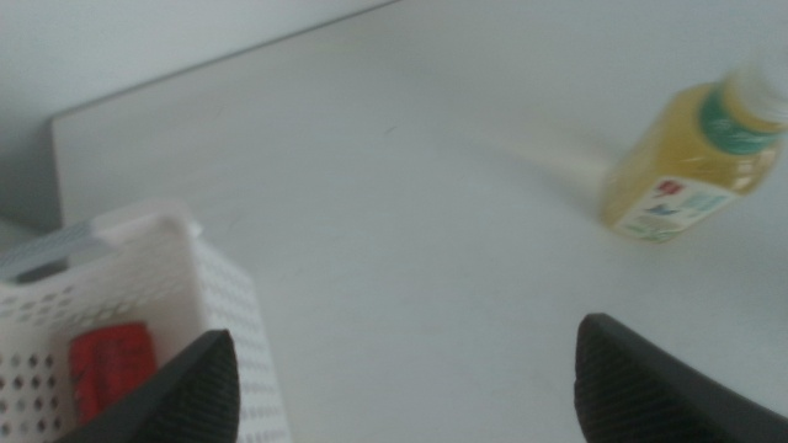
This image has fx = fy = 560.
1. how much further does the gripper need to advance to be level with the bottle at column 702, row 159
18.4 cm
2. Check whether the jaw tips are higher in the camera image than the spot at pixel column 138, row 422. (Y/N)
Y
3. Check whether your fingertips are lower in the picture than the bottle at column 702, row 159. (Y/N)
Y
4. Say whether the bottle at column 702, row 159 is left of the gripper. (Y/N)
N
